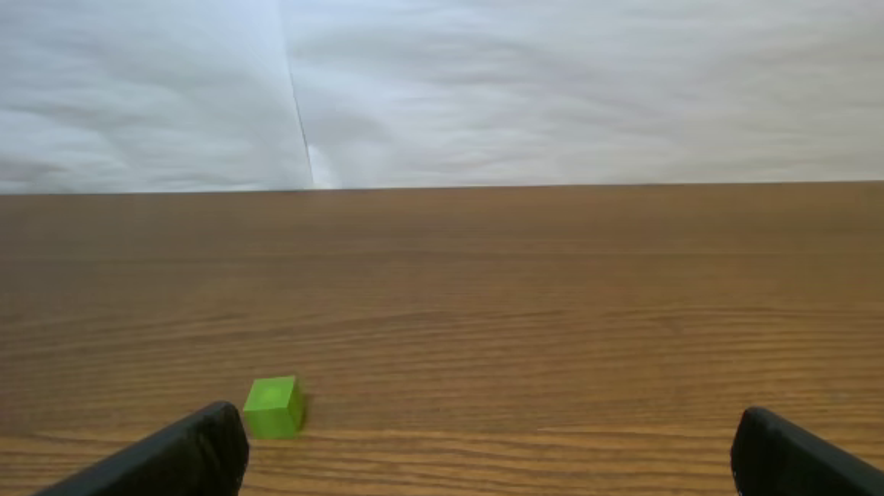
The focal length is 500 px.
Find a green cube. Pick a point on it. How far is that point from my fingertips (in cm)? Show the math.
Where the fingertips would meet: pixel (487, 433), depth ≈ 9.9 cm
Green cube: pixel (277, 403), depth ≈ 29.7 cm
Ahead = object depth - fingertip depth = 29.7 - 9.9 = 19.8 cm
Right of the fingertips ≈ -12.5 cm
Down from the fingertips ≈ 4.3 cm
Distance = √(ahead² + right² + down²) = √(19.8² + (-12.5)² + 4.3²) = 23.8 cm
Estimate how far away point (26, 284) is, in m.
0.471
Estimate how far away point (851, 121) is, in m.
0.582
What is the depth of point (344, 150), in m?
0.618
